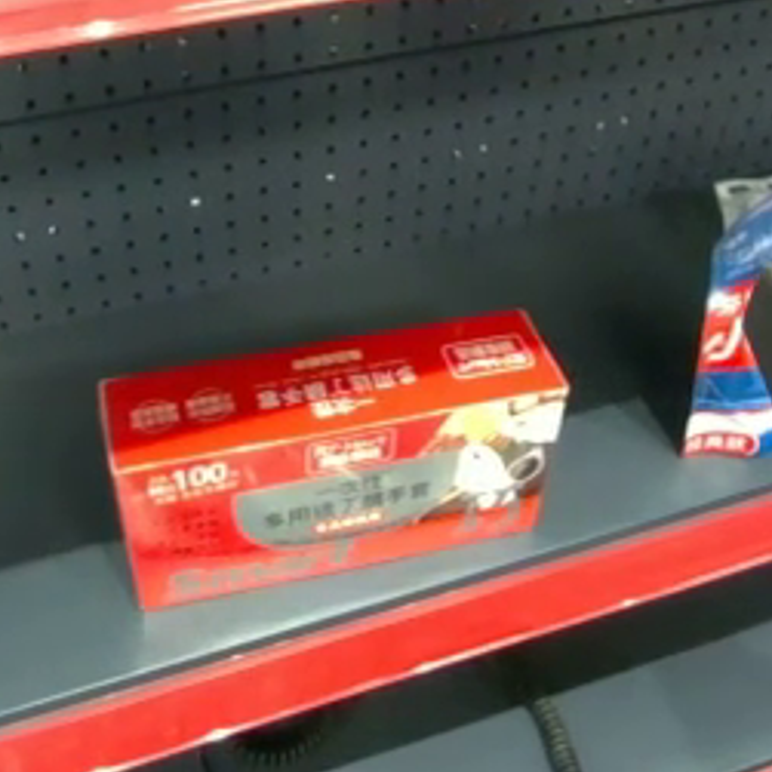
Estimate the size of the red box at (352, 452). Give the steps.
Actual span: about 23.7 cm
Edge pixels: (115, 497), (563, 414)
Apparent span = sqrt((563 - 115)^2 + (497 - 414)^2) = 456 px
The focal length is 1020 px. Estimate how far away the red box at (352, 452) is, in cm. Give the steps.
Depth = focal length * actual span / apparent span = 1020 * 23.7 / 456 = 53.0 cm
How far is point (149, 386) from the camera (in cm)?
53.0
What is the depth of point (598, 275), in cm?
78.3
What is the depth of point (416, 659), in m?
0.596
